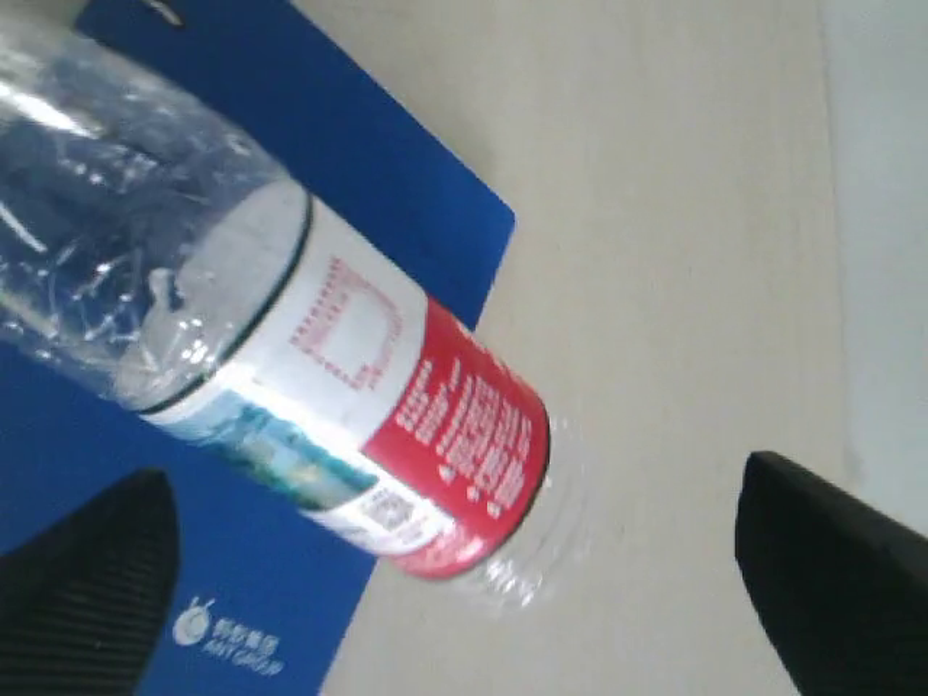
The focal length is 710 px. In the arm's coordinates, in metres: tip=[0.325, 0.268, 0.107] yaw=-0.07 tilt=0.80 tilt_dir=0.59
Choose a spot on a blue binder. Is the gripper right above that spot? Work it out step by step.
Blue binder: pixel (268, 587)
Where the gripper would land: (226, 458)
Error right in the image ≈ -0.042 m (measured parallel to the ground, though from here the point appears right of the landing spot)
Error up in the image ≈ -0.003 m
Image right, in the arm's axes = (cos(yaw), sin(yaw)) = (cos(-0.07), sin(-0.07)) = (0.998, -0.070)
Image up, in the arm's axes = (-sin(yaw), cos(yaw)) = (0.070, 0.998)
Move = error right × image right + error up × image up = -0.042 × (0.998, -0.070) + (-0.003) × (0.070, 0.998) = (-0.042, 0.000) m
Goal = tip + move = (0.325, 0.268) + (-0.042, 0.000) = (0.283, 0.268) m
Distance to move = √((-0.042)² + 0.000²) = 0.042 m
Lined up (within 0.02 m)? 0.042 ≥ 0.02, so no
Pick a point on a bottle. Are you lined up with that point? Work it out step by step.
Bottle: pixel (176, 276)
Where the gripper would land: (226, 458)
Error right in the image ≈ -0.036 m
Error up in the image ≈ 0.039 m
Image right, in the arm's axes = (cos(yaw), sin(yaw)) = (cos(-0.07), sin(-0.07)) = (0.998, -0.070)
Image up, in the arm's axes = (-sin(yaw), cos(yaw)) = (0.070, 0.998)
Move = error right × image right + error up × image up = -0.036 × (0.998, -0.070) + 0.039 × (0.070, 0.998) = (-0.033, 0.041) m
Goal = tip + move = (0.325, 0.268) + (-0.033, 0.041) = (0.292, 0.309) m
Distance to move = √((-0.033)² + 0.041²) = 0.053 m
Lined up (within 0.02 m)? 0.053 ≥ 0.02, so no
